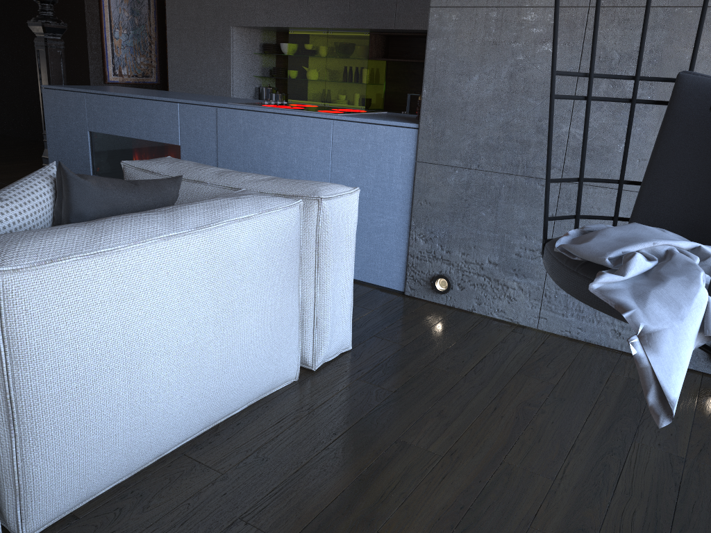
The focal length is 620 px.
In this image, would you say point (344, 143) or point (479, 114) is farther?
point (344, 143)

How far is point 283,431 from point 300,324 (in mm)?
402

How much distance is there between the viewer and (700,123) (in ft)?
4.69

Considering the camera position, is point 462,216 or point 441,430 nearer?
point 441,430

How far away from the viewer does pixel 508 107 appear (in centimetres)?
260

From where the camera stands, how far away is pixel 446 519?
60.9 inches

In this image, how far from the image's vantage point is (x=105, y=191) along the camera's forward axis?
1.71 m

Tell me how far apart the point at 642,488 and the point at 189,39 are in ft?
20.5

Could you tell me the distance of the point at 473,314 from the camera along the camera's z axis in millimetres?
2907

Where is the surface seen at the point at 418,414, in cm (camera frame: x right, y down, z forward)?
(21, 47, 202)

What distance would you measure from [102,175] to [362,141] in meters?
2.11

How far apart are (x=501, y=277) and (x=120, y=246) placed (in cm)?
181

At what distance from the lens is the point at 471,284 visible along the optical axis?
2.88 m

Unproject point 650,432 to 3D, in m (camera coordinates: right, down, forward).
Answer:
(0.95, 0.53, 1.99)

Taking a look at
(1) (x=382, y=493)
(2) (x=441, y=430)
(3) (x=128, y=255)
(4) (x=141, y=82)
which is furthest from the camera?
(4) (x=141, y=82)

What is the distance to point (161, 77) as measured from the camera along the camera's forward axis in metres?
7.72

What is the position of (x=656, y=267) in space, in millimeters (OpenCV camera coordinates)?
(555, -5, 1136)

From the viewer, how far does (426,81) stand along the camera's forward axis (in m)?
2.77

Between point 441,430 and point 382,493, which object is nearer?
point 382,493

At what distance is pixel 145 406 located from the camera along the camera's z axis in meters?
1.54

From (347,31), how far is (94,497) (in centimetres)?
522

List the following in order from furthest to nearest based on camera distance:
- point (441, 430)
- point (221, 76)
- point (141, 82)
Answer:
1. point (141, 82)
2. point (221, 76)
3. point (441, 430)

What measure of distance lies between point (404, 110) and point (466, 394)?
176 inches
